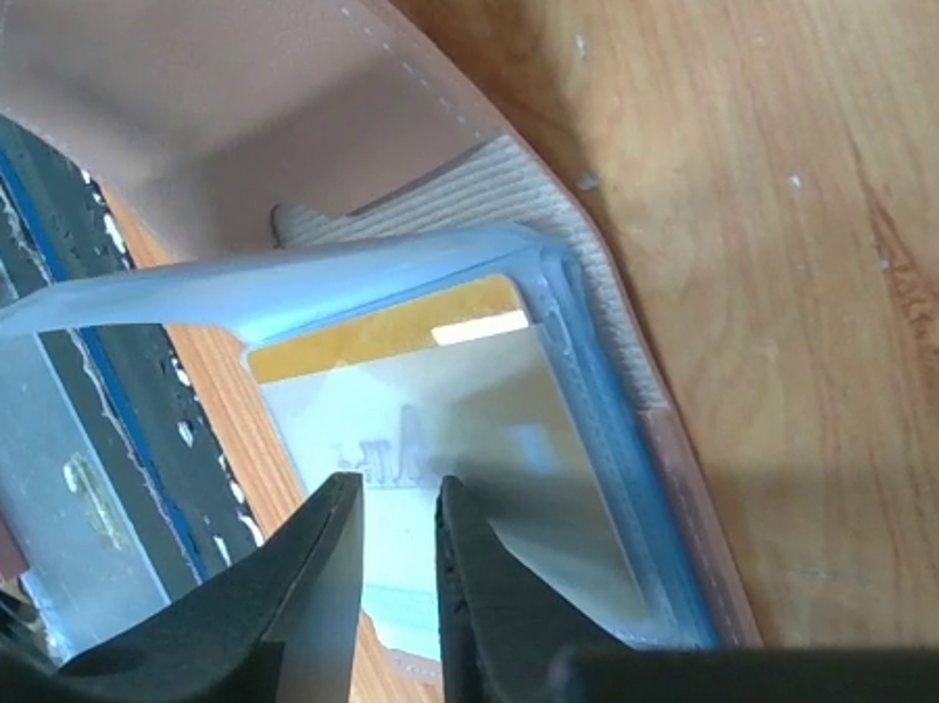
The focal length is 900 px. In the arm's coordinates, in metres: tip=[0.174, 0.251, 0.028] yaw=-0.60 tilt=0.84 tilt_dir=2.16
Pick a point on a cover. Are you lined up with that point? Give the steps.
Cover: pixel (182, 67)
Where the gripper would land, going straight down: (468, 447)
Offset right in the picture ≈ -0.031 m
Offset up in the picture ≈ 0.065 m
Picture right, in the arm's axes = (cos(yaw), sin(yaw)) = (cos(-0.60), sin(-0.60)) = (0.825, -0.565)
Picture up, in the arm's axes = (-sin(yaw), cos(yaw)) = (0.565, 0.825)
Move = offset right × picture right + offset up × picture up = -0.031 × (0.825, -0.565) + 0.065 × (0.565, 0.825) = (0.011, 0.071) m
Goal = tip + move = (0.174, 0.251) + (0.011, 0.071) = (0.185, 0.322) m
Distance to move = √(0.011² + 0.071²) = 0.072 m
Lined up (within 0.02 m)? 0.072 ≥ 0.02, so no
